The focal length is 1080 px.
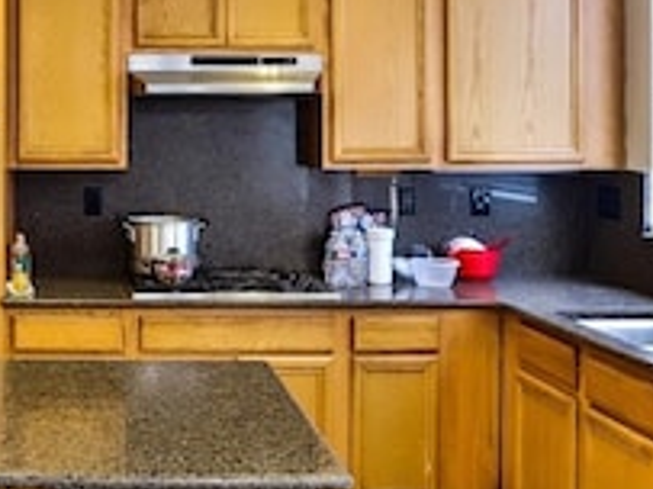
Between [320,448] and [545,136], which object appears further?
[545,136]

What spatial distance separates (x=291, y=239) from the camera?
4.41 meters

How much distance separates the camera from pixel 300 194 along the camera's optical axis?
440 cm

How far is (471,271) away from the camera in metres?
4.39

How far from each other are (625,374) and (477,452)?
0.97 metres

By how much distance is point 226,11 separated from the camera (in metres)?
3.96

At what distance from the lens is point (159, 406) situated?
2097mm

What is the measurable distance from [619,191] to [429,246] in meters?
0.71

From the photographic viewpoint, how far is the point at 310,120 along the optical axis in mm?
4251

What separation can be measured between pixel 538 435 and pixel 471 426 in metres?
0.32

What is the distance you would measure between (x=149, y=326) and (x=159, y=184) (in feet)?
2.56

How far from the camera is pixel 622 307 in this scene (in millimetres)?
3914

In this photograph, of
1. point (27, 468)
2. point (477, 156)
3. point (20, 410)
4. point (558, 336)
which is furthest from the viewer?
point (477, 156)

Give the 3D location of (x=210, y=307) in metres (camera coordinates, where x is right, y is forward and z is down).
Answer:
(-0.40, 3.74, 0.22)

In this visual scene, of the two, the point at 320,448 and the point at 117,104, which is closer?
the point at 320,448

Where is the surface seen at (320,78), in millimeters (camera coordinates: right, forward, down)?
(-31, 4062, -614)

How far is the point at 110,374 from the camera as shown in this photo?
7.76 feet

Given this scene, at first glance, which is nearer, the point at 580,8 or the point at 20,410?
the point at 20,410

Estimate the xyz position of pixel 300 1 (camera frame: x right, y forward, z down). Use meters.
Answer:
(-0.10, 4.03, -0.90)

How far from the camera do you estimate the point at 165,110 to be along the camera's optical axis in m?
4.26

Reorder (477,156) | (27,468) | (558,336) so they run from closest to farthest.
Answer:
(27,468) < (558,336) < (477,156)

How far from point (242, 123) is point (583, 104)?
1253 millimetres

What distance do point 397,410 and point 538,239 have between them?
110 cm
